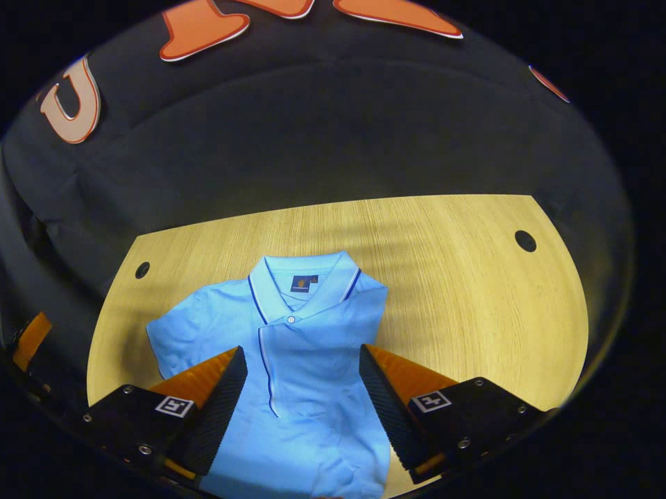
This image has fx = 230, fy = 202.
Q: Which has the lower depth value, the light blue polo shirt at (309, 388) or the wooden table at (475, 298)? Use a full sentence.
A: For the light blue polo shirt at (309, 388) versus the wooden table at (475, 298), closer to the camera is the light blue polo shirt.
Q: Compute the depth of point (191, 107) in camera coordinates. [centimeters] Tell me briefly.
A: Point (191, 107) appears at a camera distance of 19.4 centimeters.
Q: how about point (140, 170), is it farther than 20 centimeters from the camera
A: yes
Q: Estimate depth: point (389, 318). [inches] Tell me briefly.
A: The distance from the camera to point (389, 318) is 10.9 inches.
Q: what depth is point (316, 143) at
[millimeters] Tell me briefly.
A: Measured from the camera, point (316, 143) is 292 millimeters away.
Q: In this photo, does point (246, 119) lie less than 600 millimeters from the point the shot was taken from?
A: yes
